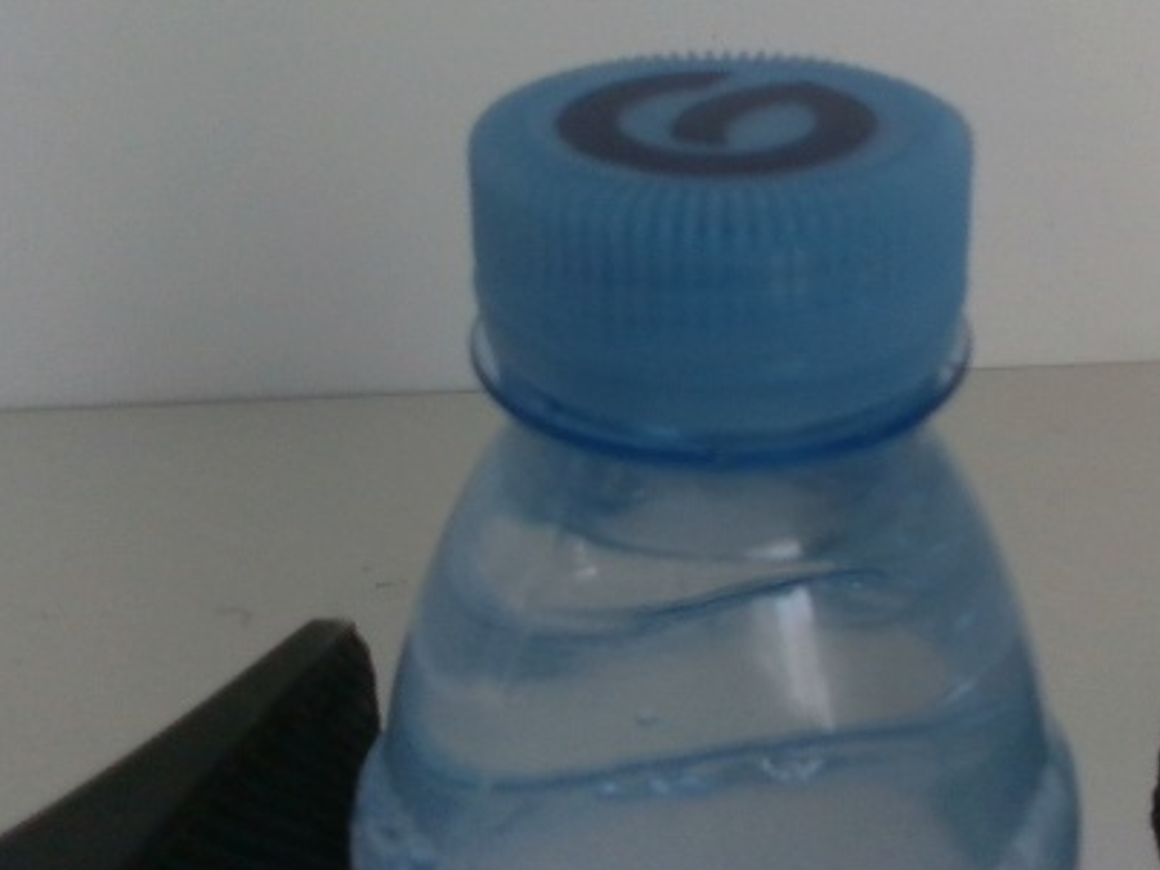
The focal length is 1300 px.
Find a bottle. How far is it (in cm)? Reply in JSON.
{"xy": [716, 687], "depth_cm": 26.8}
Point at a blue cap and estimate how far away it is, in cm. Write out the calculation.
Location: (722, 193)
Endpoints: (478, 256), (963, 256)
Size in the image = 963 - 478 = 485 px
True size: about 13.6 cm
Distance from the camera = focal length * true size / size in the image = 1300 * 13.6 / 485 = 36.5 cm
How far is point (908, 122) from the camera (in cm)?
34.6
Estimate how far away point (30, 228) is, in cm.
33.9
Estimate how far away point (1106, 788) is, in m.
0.245
